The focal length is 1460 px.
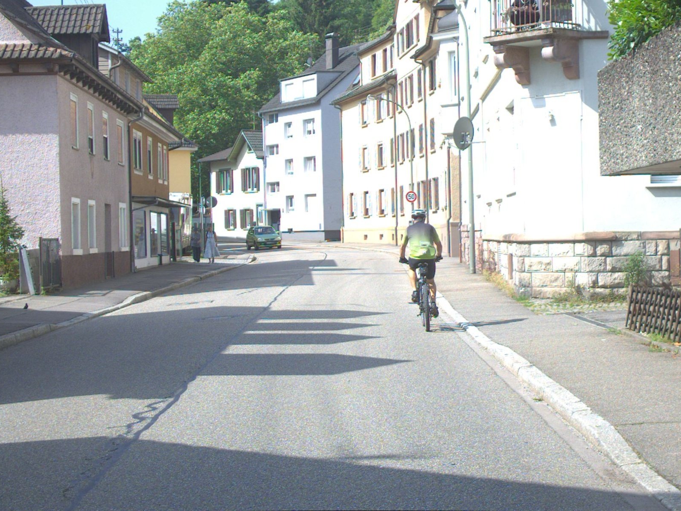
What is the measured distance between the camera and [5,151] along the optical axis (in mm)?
35741

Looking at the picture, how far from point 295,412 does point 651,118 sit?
19.7 ft

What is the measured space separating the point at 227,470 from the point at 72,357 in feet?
33.1

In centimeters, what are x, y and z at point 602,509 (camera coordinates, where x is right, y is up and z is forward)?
(143, -138, 795)

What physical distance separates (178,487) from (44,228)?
27895 mm

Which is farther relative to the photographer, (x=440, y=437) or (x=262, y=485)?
(x=440, y=437)

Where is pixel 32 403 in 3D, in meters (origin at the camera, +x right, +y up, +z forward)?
(-2.87, -1.37, 13.63)

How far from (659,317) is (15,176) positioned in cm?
2217

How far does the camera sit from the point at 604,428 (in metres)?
10.4

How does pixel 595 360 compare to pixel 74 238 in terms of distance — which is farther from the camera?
pixel 74 238

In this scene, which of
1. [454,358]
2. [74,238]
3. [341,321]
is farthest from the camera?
[74,238]

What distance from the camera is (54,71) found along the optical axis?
35.7m

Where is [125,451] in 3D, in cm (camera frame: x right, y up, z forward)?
(-147, -134, 1005)

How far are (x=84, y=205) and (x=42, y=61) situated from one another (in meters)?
3.87

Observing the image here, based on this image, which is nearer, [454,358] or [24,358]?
[454,358]

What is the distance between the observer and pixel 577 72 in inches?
1023

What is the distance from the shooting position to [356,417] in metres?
11.7

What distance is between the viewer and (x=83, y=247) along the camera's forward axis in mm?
36851

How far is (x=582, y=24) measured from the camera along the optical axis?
2650cm

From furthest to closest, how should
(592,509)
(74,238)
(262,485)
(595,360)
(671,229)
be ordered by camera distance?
1. (74,238)
2. (671,229)
3. (595,360)
4. (262,485)
5. (592,509)

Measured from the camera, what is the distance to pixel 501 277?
34.4 metres

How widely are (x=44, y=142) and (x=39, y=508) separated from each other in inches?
1124

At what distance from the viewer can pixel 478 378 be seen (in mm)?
14698
